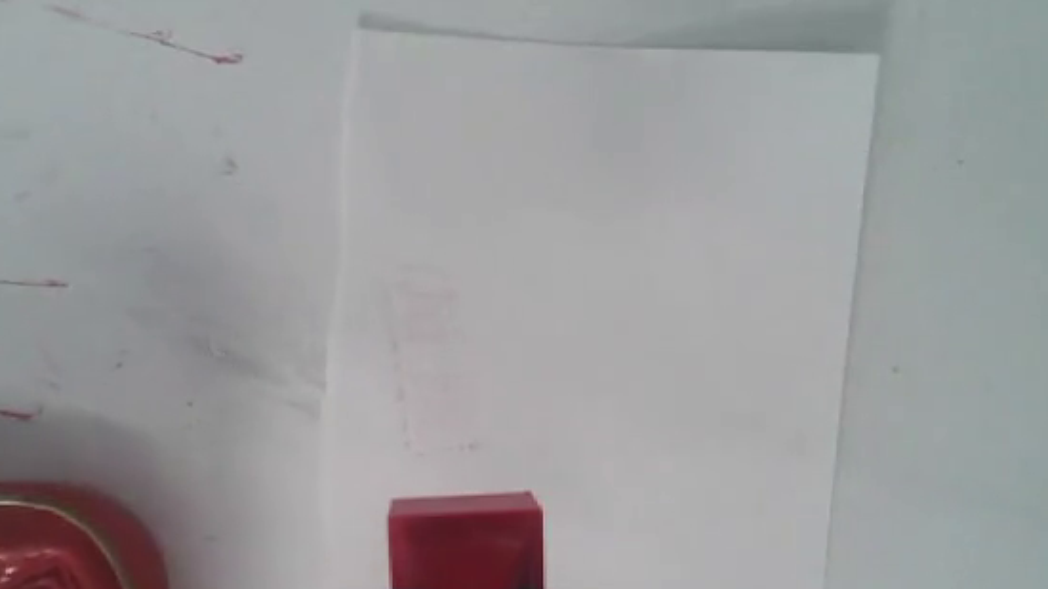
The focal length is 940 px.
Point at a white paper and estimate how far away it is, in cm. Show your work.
Pixel: (633, 288)
Edge pixels: (328, 364), (841, 405)
Apparent size = √((841 − 328)² + (405 − 364)²) = 515 px
Real size ≈ 10.8 cm
Distance from the camera = focal length × real size / apparent size = 940 × 10.8 / 515 = 19.7 cm
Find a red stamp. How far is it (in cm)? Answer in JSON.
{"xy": [465, 549], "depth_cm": 11.6}
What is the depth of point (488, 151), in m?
0.195
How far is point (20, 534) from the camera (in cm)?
18.4
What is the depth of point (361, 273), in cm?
19.6
